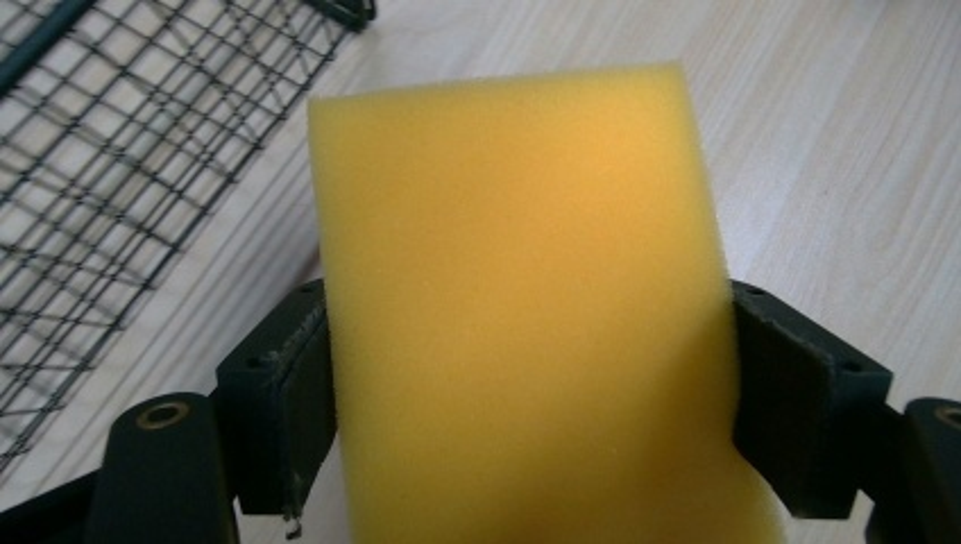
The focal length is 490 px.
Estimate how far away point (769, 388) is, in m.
0.075
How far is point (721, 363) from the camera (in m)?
0.081
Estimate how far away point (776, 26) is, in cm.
18.6
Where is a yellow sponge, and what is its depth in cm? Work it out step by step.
Pixel: (529, 298)
Edges: (333, 341), (727, 300)
Size in the image = sqrt((727 - 333)**2 + (341 - 300)**2) = 396 px
Actual size ~ 6.6 cm
Distance = focal length * actual size / size in the image = 490 * 6.6 / 396 = 8.2 cm
